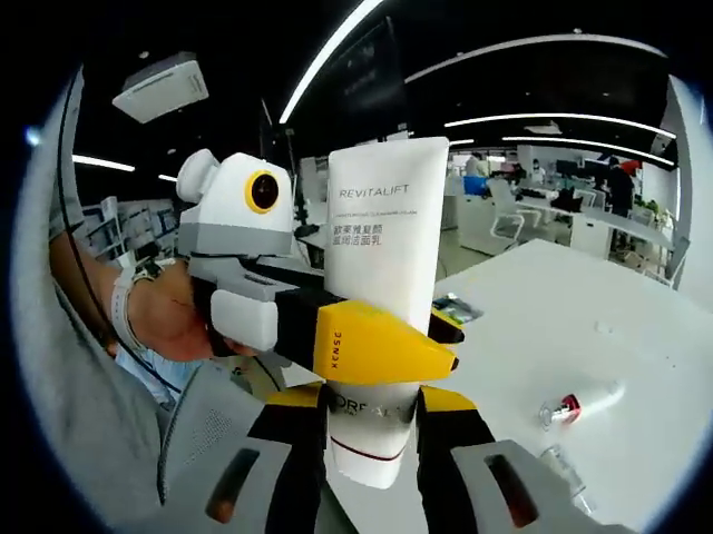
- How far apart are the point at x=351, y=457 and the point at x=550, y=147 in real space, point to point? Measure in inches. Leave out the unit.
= 245.8
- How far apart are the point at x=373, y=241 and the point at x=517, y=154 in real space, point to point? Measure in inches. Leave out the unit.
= 244.8
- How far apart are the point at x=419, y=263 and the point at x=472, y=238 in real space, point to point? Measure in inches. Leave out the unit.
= 119.0
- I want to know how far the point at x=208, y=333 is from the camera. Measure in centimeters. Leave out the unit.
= 14.1
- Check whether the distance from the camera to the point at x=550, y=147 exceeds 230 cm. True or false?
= True
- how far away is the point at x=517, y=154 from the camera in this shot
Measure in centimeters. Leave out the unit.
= 427.1
